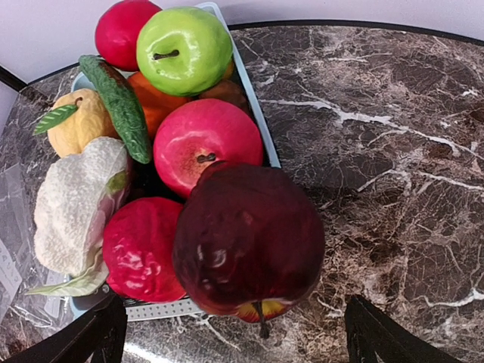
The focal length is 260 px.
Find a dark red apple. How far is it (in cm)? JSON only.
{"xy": [249, 246], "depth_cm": 9.3}
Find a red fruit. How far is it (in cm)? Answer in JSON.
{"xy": [207, 130], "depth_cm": 15.5}
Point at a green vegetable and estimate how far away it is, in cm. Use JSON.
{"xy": [118, 96], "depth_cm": 18.0}
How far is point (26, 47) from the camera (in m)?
0.420
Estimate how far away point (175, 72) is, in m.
0.176
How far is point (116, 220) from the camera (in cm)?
14.8
